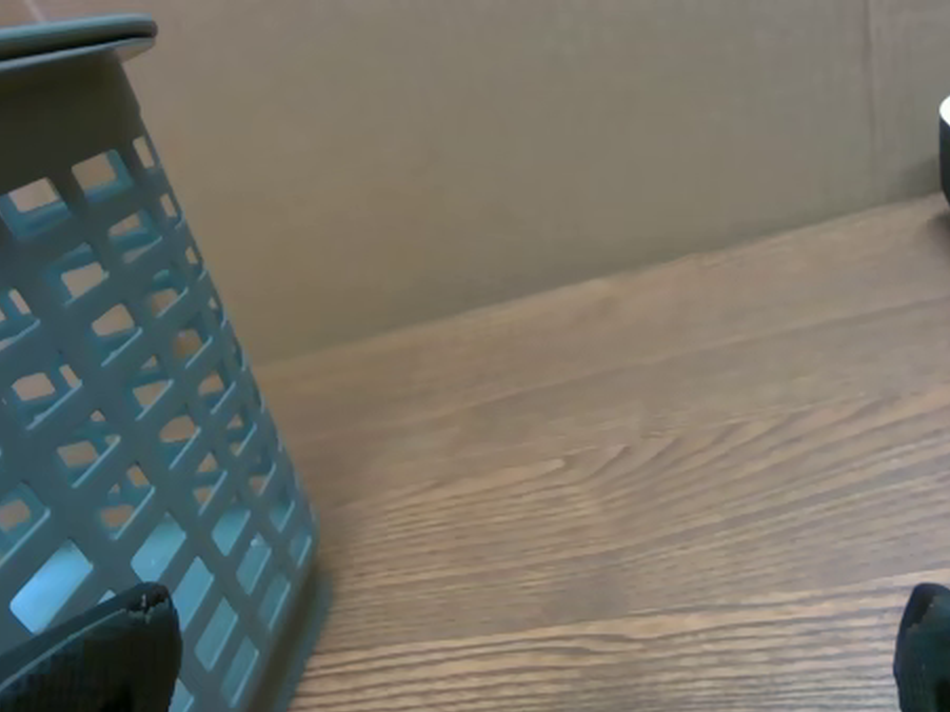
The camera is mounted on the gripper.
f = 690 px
How far must you still advance to be level with the basket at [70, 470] in cm? No need to be exact. -> Close to 10 centimetres.
Does the basket appear on the left or right relative to the tool tip? -> Left for the basket.
